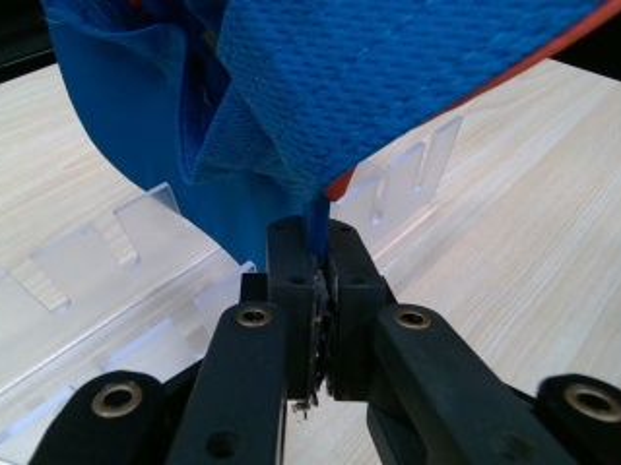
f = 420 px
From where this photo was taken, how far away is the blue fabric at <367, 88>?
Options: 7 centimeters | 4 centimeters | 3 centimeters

7 centimeters

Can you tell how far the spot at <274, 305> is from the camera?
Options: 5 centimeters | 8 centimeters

8 centimeters

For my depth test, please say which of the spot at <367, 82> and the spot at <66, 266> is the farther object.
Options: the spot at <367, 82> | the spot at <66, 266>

the spot at <66, 266>

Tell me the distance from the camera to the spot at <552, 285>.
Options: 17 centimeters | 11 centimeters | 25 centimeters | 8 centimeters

25 centimeters

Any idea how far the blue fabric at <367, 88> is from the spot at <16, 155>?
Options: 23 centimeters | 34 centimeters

34 centimeters

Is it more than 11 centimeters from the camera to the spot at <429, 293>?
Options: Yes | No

Yes

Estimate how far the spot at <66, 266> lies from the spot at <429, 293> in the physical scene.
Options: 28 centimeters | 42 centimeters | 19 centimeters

19 centimeters

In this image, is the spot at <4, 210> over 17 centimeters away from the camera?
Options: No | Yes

Yes

